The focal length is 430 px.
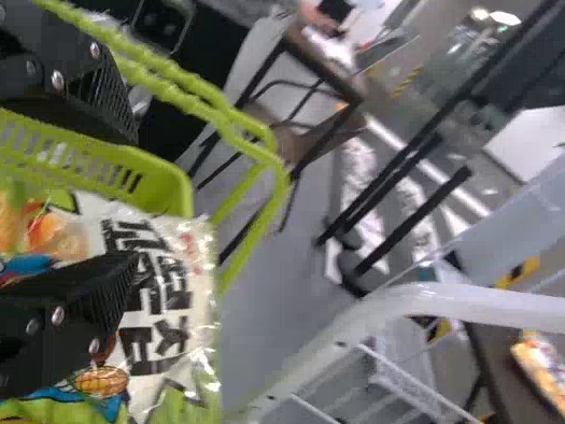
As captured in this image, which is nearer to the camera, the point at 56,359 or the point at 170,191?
the point at 56,359

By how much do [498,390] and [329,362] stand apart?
872 mm

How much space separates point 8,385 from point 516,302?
9.43 inches

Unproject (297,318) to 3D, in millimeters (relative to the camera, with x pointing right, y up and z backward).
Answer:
(67, -472, -1911)

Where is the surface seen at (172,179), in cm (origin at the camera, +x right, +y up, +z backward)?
(-12.0, 3.6, -46.5)

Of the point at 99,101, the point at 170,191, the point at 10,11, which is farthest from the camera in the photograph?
the point at 170,191

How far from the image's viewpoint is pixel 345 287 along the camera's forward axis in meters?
2.28

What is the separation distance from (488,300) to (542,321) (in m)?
0.03

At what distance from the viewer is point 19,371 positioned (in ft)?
0.36

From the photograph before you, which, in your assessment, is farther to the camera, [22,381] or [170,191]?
[170,191]

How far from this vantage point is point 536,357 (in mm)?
1075

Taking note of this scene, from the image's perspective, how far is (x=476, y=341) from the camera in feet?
3.48

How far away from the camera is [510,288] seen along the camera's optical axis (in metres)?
1.92

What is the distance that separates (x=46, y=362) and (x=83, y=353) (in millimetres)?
14

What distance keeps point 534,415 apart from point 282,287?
118.2 cm

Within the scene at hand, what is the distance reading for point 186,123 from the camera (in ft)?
5.68

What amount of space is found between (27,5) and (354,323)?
0.22 m

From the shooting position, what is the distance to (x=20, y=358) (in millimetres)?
110

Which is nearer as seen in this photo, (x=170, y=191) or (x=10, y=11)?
(x=10, y=11)

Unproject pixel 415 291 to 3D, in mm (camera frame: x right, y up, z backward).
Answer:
(77, -46, -246)

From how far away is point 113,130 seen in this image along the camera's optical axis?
15.3cm

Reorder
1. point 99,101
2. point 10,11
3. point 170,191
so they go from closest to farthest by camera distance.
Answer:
point 10,11 < point 99,101 < point 170,191

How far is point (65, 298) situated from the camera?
0.408 ft
